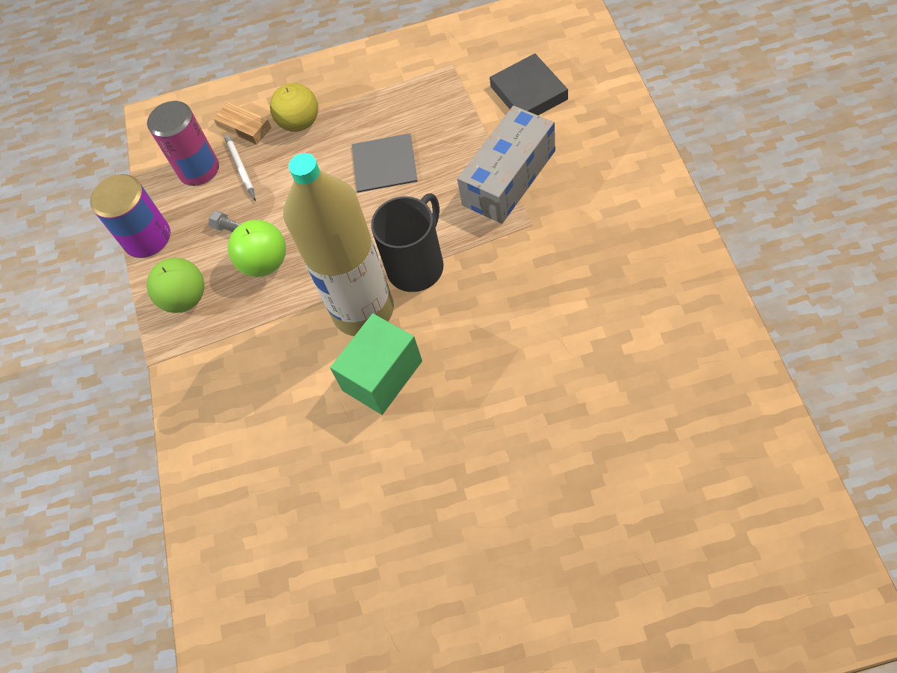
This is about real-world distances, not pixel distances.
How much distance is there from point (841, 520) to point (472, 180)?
62.9cm

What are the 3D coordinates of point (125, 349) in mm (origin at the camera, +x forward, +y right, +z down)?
(2232, -807, 33)

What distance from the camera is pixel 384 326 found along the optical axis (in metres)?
1.130

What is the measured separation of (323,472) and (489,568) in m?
0.242

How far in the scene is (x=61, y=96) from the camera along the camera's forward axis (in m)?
2.685

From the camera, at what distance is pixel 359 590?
1.048 meters

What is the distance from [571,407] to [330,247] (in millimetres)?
361

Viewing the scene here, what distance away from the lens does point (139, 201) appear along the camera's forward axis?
4.046ft

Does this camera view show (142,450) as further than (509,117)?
Yes

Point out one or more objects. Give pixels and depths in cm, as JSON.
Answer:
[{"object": "can", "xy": [130, 215], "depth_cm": 123.2}, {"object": "block", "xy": [242, 123], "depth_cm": 139.2}]

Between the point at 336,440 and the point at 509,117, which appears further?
the point at 509,117

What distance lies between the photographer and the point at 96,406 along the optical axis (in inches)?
85.26

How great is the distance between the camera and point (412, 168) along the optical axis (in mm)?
1328

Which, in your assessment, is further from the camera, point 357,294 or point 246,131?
point 246,131

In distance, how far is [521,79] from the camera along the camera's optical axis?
4.464ft

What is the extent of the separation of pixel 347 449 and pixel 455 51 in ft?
2.256

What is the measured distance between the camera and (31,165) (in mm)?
2568

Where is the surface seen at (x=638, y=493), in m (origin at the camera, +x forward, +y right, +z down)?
(1.062, 0.226, 0.186)
